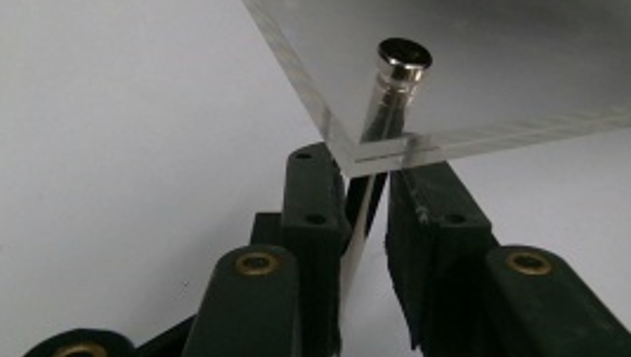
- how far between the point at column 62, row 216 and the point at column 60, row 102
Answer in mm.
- 37 mm.
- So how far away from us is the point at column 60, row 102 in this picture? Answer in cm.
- 14.2 cm.
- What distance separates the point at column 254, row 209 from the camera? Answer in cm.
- 13.5 cm.
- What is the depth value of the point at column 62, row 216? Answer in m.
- 0.123 m.
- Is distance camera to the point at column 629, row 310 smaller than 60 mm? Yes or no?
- No.
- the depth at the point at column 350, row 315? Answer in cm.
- 12.3 cm.
